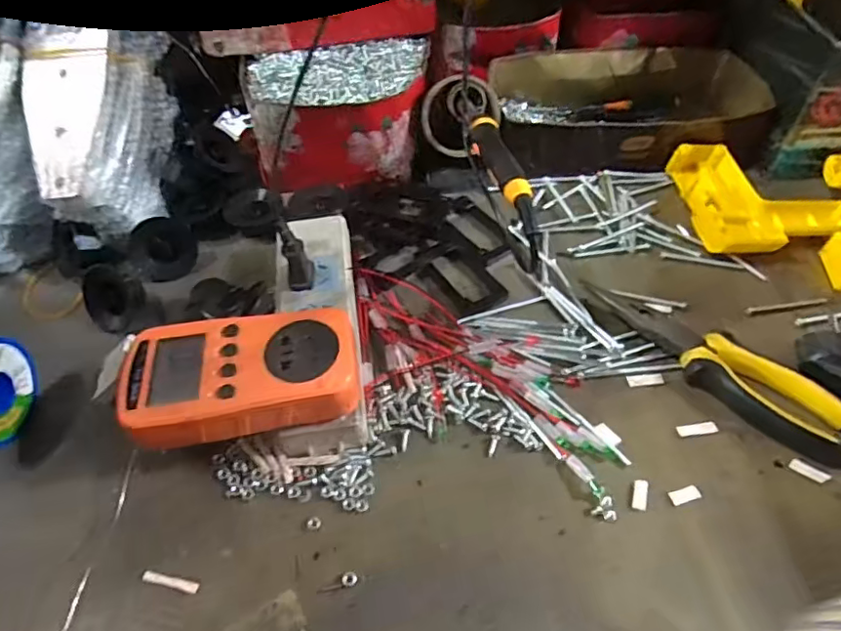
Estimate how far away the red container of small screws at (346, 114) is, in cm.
50.0
